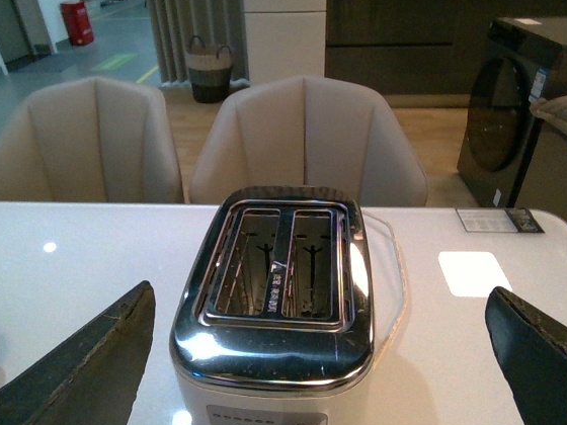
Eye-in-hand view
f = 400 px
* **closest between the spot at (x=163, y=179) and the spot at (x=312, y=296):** the spot at (x=312, y=296)
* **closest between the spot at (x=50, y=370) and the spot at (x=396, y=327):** the spot at (x=50, y=370)
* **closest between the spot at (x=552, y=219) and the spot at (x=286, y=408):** the spot at (x=286, y=408)
